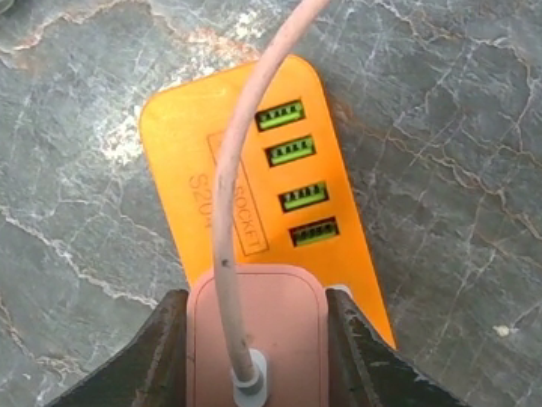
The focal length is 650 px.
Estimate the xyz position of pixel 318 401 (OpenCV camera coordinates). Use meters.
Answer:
(0.009, 0.040, 0.129)

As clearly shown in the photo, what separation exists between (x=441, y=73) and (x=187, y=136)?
7.8 centimetres

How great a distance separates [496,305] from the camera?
20.1cm

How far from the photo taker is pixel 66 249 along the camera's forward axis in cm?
20.7

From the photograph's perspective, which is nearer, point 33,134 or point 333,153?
point 333,153

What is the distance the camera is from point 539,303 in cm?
20.0

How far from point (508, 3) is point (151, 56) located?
0.344ft

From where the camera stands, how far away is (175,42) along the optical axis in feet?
0.641

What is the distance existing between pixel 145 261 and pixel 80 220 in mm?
24

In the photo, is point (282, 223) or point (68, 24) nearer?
point (282, 223)

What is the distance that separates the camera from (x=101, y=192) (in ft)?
0.668

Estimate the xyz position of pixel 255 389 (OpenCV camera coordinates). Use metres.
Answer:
(-0.003, 0.037, 0.126)

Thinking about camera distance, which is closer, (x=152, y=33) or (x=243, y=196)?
(x=243, y=196)

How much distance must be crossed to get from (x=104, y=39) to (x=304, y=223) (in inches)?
3.33

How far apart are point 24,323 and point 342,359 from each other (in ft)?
0.466

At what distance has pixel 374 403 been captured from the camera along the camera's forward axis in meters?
0.085

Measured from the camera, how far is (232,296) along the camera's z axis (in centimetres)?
12.4

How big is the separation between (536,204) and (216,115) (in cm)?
10.1

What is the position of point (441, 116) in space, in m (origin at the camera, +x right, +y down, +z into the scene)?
(0.050, -0.025, 0.194)

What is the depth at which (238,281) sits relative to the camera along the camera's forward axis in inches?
5.17

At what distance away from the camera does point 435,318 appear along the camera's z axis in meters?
0.202
